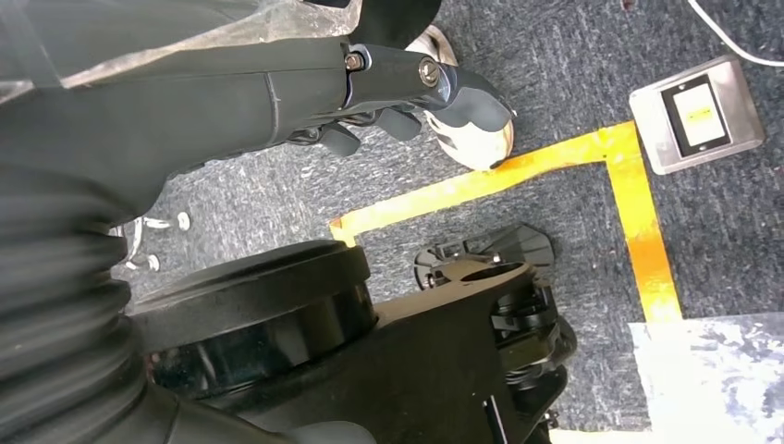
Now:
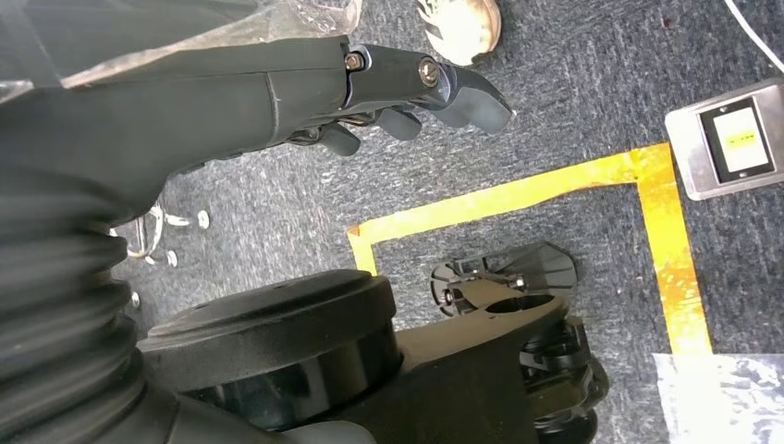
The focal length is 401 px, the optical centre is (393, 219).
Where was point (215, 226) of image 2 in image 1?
[196, 227]
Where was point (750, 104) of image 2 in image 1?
[706, 81]
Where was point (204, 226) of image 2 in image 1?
[185, 227]
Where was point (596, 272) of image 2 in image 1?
[572, 249]
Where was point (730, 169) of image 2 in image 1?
[691, 143]
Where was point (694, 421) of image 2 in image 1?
[669, 385]
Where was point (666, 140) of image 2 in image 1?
[631, 118]
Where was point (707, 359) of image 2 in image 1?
[678, 325]
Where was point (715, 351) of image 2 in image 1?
[684, 316]
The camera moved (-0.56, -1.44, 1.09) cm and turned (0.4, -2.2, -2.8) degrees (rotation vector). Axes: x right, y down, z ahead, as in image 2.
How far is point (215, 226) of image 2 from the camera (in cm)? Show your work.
Same point in image 1: (196, 227)
Lens distortion: small
Without the rotation = (196, 227) rotated by (-0.4, 2.2, 2.8) degrees = (215, 221)
Disparity in y = 221 - 226 = -5 px, too small to triangulate
Estimated depth ≈ 106.7 cm
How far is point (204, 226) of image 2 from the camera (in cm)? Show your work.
Same point in image 1: (185, 227)
Lens distortion: small
Without the rotation = (185, 227) rotated by (-0.4, 2.2, 2.8) degrees = (204, 220)
Disparity in y = 220 - 226 = -6 px, too small to triangulate
Estimated depth ≈ 109.1 cm
